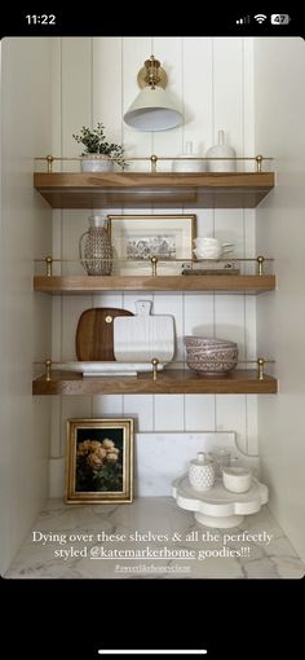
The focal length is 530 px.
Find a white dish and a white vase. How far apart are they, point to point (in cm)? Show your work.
White dish: at (106, 368), depth ≈ 185.7 cm
White vase: at (221, 154), depth ≈ 188.5 cm
Difference across the image ≈ 86.2 cm
Depth difference = 188.5 - 185.7 = 2.8 cm
Distance = √(difference across the image² + depth difference²) = √(86.2² + 2.8²) = 86.2 cm
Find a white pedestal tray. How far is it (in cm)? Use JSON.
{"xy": [219, 502], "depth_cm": 168.9}
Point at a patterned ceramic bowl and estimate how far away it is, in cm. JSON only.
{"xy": [211, 356], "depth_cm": 178.4}
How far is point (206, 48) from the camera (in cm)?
203.9
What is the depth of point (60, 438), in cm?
202.1
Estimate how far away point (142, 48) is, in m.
2.05
